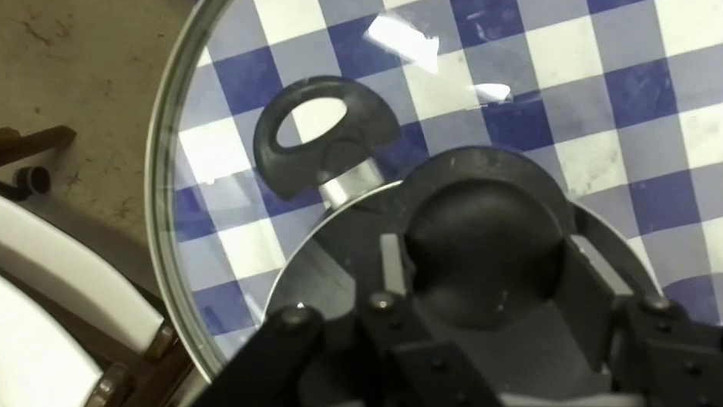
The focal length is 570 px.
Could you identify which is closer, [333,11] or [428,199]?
[428,199]

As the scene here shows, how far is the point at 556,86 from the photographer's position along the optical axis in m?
0.395

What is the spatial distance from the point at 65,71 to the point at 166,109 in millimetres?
1106

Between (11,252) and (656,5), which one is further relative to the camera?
(11,252)

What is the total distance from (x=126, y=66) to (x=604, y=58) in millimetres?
1006

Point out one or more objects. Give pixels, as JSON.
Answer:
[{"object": "handle", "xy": [344, 143]}]

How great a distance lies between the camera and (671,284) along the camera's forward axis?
413 mm

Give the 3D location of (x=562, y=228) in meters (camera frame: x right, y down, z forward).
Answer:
(0.058, 0.007, 0.163)

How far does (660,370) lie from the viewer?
0.095m

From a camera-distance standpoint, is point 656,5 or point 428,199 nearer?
point 428,199

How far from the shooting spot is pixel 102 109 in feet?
3.836

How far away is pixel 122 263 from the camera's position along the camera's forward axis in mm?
1233

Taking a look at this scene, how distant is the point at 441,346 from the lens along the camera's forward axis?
0.338ft

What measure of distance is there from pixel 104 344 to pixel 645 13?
28.45 inches

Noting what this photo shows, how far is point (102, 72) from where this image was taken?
115.5 centimetres

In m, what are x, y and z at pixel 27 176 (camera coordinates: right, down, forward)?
(-0.666, -0.053, 1.149)

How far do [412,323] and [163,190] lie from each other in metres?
0.143

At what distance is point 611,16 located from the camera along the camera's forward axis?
382 mm
